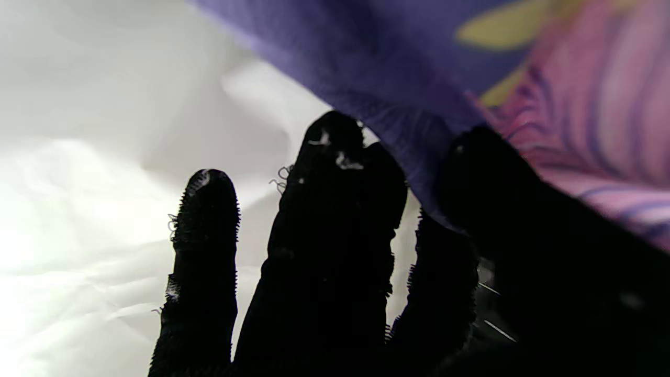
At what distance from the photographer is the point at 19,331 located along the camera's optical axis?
0.41 metres

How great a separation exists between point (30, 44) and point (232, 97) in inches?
11.48

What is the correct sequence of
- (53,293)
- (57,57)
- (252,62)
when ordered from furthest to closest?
1. (252,62)
2. (53,293)
3. (57,57)

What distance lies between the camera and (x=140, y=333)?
543 millimetres

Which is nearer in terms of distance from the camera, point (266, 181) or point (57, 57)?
point (57, 57)

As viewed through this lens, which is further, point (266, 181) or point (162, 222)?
point (266, 181)

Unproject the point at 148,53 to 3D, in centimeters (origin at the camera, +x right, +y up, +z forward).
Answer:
(-25.7, 19.8, 40.7)

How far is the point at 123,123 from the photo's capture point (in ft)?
1.32

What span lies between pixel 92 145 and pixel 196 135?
0.15 m

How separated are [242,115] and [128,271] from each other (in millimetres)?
355

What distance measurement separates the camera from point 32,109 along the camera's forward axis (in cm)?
33.2

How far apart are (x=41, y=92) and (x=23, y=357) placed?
1.322 ft

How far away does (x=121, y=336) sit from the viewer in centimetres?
52.3

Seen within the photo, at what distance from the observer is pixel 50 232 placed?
0.39 m

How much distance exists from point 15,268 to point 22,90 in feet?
0.77

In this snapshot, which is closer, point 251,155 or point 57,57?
point 57,57

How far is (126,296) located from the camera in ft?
1.68

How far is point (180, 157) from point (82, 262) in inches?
8.47

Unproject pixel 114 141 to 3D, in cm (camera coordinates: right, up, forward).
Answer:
(-30.0, 7.1, 40.0)

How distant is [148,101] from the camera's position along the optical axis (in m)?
0.42

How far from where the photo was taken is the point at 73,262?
425mm

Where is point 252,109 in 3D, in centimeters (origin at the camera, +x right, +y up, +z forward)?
(-16.0, 17.3, 60.6)

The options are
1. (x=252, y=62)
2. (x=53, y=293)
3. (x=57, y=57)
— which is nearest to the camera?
(x=57, y=57)
